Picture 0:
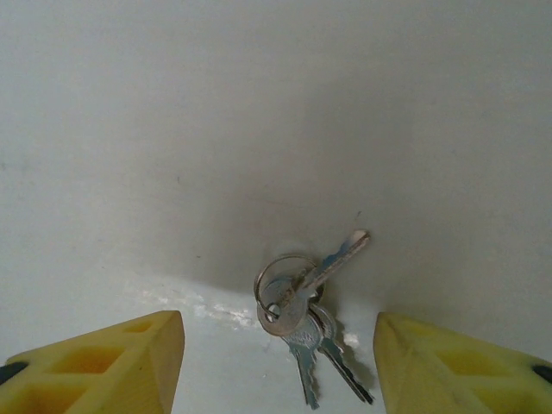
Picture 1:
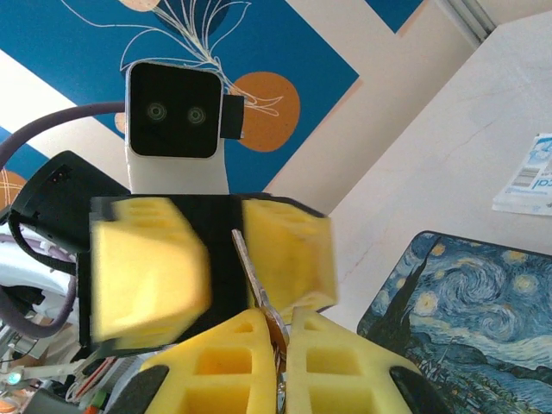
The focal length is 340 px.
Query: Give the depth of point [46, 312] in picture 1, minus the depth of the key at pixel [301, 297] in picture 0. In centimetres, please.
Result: 32.3 cm
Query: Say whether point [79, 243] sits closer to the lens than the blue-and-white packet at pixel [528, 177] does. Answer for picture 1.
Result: yes
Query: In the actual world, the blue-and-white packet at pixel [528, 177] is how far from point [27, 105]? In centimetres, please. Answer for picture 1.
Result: 82.4 cm
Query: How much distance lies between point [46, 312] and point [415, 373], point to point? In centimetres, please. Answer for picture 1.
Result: 48.8 cm
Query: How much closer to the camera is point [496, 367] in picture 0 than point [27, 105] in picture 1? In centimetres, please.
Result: 58.3 cm
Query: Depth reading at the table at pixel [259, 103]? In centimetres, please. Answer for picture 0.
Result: 9.0 cm
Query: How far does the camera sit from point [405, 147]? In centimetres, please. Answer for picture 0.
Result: 8.5 cm
